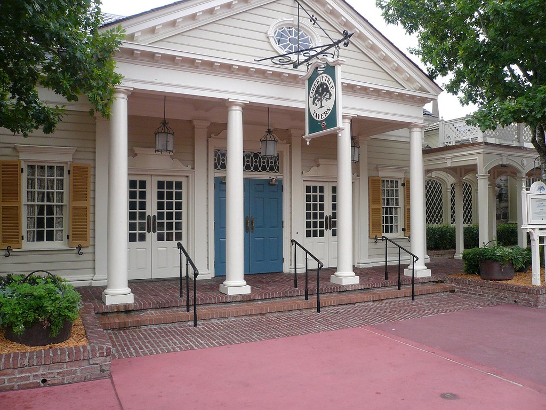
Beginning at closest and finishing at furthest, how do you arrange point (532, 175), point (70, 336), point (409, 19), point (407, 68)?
point (70, 336), point (407, 68), point (409, 19), point (532, 175)

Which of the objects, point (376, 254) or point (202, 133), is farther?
point (376, 254)

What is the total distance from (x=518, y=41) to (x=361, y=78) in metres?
3.15

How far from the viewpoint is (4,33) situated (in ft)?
17.1

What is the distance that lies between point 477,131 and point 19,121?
1076cm

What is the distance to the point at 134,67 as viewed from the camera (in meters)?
7.05

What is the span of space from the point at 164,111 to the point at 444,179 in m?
13.1

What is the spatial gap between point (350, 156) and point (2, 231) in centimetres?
652

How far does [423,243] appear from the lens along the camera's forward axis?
10094mm

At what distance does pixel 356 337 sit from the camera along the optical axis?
20.0ft

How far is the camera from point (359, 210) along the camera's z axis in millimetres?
11281

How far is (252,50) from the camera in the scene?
8117 millimetres

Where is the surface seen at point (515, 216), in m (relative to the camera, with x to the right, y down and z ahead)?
(11.24, 0.53, 20.53)

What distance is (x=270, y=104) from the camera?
8164 mm

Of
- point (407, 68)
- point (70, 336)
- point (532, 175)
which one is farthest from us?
point (532, 175)

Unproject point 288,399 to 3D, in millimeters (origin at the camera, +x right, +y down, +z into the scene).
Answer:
(144, 1774, 4051)

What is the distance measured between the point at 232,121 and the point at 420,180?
14.7 feet

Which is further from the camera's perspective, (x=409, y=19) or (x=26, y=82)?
(x=409, y=19)

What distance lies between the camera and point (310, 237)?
1072 centimetres

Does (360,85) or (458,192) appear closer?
(360,85)

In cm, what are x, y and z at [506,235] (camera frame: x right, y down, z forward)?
(980, 127, 1864)

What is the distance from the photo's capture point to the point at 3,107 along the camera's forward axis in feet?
18.8

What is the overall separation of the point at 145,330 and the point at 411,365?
142 inches
